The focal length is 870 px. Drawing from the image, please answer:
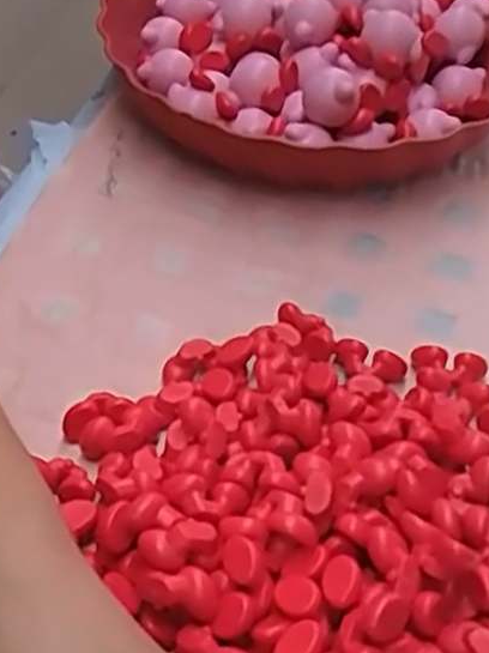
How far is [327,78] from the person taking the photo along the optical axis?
44.3 centimetres

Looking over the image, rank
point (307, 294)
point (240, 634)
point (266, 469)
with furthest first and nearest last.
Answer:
1. point (307, 294)
2. point (266, 469)
3. point (240, 634)

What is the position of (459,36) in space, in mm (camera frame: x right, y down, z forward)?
(121, -164, 496)

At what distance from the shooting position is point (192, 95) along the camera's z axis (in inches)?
18.24

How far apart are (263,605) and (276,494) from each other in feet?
0.125

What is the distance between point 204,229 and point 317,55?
0.420ft

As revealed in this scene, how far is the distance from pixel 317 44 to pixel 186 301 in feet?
0.592

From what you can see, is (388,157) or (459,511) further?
(388,157)

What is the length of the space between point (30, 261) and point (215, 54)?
17.5 centimetres

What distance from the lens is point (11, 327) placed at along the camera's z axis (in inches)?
15.55

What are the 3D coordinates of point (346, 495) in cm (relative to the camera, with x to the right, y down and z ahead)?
(3.6, 5.9, 30.9)

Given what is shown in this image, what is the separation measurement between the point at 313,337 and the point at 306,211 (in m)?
0.100

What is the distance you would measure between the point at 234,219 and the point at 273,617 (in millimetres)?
220

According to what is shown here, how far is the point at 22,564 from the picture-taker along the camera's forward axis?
0.798ft

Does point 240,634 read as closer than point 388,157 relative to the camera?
Yes

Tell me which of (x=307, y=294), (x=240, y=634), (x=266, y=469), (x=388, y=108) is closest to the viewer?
(x=240, y=634)

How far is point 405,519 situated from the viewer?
0.302 metres

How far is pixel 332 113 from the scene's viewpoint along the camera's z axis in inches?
17.38

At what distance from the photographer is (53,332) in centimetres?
39.0

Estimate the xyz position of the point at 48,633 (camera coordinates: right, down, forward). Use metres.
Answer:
(-0.051, 0.080, 0.228)

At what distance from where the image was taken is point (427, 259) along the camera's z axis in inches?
17.10

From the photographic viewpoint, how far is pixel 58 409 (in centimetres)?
36.6

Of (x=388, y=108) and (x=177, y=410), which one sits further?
(x=388, y=108)
